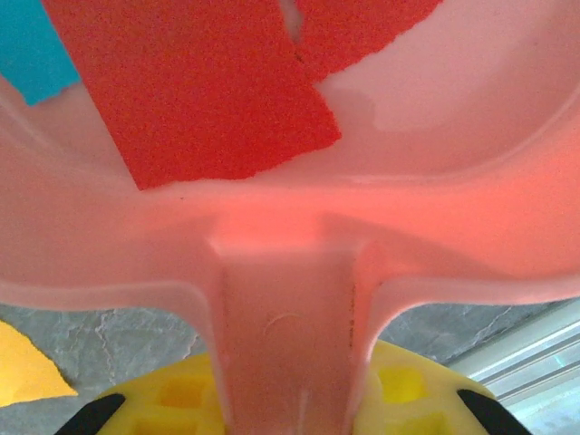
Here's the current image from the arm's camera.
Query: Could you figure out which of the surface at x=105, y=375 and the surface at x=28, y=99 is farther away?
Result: The surface at x=105, y=375.
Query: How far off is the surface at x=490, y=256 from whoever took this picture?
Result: 0.061 m.
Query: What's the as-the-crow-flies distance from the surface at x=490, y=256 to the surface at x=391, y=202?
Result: 0.020 m.
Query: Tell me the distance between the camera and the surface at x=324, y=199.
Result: 0.072 m.
